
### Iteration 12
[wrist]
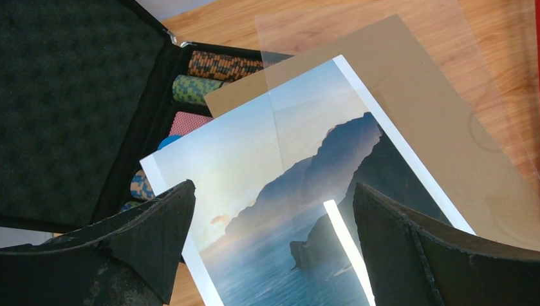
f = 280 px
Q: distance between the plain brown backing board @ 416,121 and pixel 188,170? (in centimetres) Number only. 29.1

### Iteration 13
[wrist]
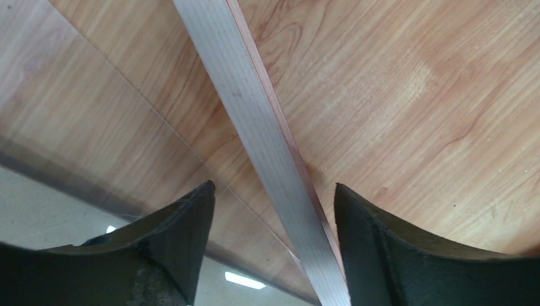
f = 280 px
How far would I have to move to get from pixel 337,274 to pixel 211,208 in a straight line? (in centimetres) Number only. 6.9

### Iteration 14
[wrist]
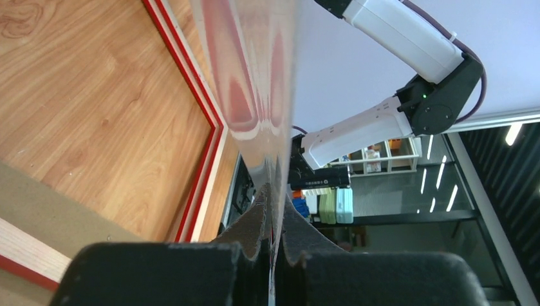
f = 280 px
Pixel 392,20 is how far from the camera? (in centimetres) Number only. 37.5
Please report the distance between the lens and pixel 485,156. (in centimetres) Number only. 357.7

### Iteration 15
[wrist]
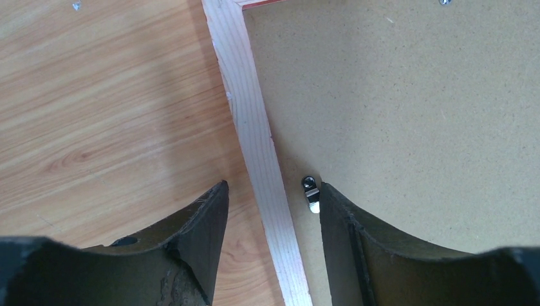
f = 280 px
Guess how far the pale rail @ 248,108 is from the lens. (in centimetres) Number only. 12.3
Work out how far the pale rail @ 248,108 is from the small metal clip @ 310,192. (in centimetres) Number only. 5.8
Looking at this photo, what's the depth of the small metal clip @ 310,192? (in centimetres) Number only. 14.9
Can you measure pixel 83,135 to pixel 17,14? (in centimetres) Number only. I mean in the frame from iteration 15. 5.3

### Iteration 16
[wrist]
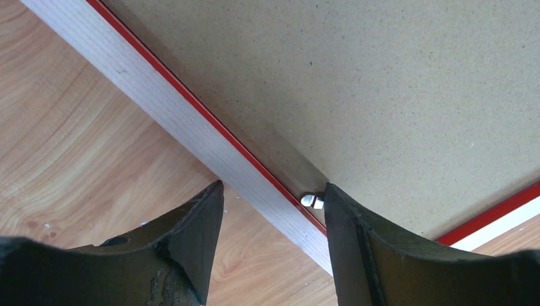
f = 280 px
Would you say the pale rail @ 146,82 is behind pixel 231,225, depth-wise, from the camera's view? no
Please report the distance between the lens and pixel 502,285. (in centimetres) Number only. 3.7
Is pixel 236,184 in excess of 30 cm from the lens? no

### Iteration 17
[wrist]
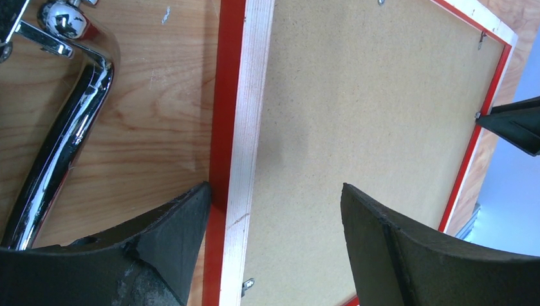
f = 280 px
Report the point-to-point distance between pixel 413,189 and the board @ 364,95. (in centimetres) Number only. 18.3
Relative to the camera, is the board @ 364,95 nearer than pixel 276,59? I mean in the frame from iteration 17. no
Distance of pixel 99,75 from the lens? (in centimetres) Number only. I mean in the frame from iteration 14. 28.4
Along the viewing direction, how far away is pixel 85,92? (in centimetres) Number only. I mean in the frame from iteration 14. 26.7
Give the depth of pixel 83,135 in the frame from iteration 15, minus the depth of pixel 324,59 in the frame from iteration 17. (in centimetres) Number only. -3.6
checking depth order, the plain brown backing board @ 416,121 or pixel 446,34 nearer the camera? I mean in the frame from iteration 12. plain brown backing board @ 416,121
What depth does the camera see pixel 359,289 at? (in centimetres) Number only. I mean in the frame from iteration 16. 8.6
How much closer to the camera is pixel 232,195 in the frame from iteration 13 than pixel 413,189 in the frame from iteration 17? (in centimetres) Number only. 17.4
